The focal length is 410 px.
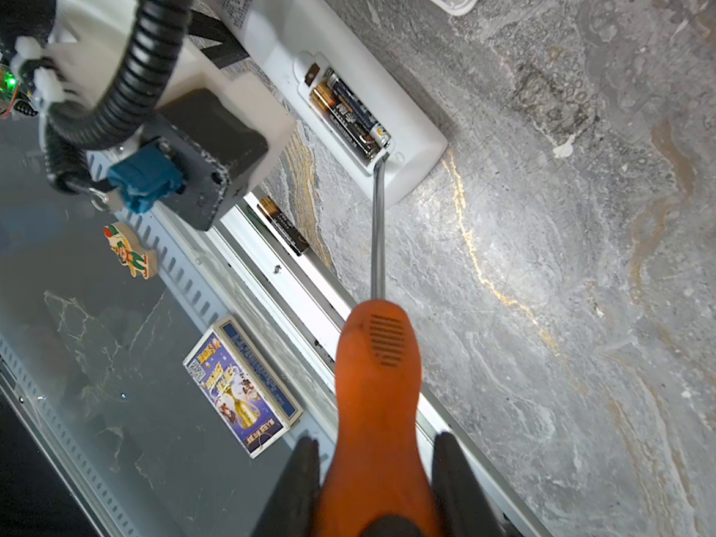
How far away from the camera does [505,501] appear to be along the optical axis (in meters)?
0.261

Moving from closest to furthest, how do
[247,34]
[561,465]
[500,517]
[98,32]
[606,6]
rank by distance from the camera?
[98,32]
[606,6]
[247,34]
[561,465]
[500,517]

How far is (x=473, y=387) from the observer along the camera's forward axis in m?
0.242

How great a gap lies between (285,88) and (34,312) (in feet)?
1.480

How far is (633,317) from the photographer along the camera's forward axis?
18.8 cm

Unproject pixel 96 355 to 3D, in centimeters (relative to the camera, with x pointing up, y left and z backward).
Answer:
(-8.2, 27.2, -44.5)

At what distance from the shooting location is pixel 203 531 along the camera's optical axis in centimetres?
45.1

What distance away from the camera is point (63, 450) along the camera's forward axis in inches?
22.52

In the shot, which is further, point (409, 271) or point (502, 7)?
point (409, 271)

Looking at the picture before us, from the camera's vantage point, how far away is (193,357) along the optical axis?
1.073 feet

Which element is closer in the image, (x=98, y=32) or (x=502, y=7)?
(x=98, y=32)

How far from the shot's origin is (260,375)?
1.007 ft

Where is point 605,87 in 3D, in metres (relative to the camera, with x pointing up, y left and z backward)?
(0.071, -0.103, -0.161)

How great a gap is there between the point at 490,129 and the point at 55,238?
1.391 feet

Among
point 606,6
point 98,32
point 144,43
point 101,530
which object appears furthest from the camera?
point 101,530

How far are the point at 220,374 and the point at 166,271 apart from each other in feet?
0.310

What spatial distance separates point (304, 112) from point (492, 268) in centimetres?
12.5

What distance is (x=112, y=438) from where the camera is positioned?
1.600ft

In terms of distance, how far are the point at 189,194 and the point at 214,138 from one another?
19mm

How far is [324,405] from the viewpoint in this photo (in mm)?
308

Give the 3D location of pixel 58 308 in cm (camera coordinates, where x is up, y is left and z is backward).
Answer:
(-3.8, 32.0, -45.5)

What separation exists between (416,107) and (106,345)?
0.394 m

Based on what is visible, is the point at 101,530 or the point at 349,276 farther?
the point at 101,530
